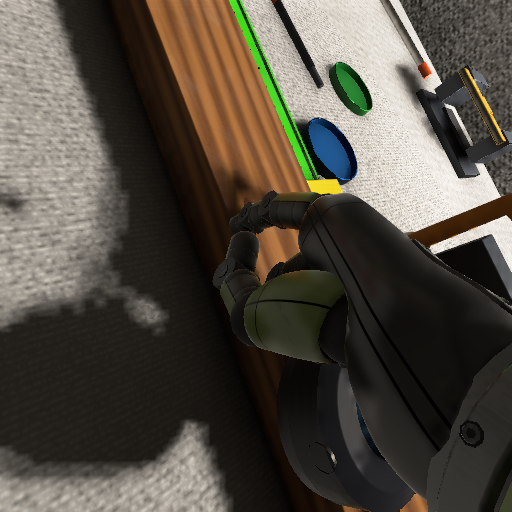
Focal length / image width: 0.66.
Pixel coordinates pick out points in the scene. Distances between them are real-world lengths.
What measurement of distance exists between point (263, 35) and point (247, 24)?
0.044 metres

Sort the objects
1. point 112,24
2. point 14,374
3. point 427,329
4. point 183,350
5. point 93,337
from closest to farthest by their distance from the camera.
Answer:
point 427,329
point 14,374
point 93,337
point 183,350
point 112,24

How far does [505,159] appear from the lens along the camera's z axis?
130.4 cm

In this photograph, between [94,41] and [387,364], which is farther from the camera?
[94,41]

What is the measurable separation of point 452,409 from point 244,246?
12.1cm

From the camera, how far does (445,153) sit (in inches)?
35.19

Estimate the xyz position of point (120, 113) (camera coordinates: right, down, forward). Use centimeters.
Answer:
(-12.7, -13.3, 32.0)

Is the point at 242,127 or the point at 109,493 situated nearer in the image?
the point at 109,493

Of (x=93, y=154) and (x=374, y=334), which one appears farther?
(x=93, y=154)

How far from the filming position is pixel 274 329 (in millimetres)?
110

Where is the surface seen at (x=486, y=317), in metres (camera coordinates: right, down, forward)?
(0.049, 0.013, 0.073)

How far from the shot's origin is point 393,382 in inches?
2.87

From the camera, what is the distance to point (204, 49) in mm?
332

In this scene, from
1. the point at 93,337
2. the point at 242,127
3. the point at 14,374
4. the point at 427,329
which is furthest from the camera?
the point at 242,127

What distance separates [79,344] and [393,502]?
212 millimetres

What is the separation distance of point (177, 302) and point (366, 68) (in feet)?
2.381

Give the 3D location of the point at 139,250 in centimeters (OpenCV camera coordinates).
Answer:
(-9.6, -0.5, 28.4)

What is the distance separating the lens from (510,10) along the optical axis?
121.8 centimetres

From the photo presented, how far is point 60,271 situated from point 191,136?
0.488 feet

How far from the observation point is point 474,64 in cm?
132.1

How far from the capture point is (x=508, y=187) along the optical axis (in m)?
1.313

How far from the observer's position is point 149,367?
25.6 centimetres

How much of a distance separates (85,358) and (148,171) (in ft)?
0.559
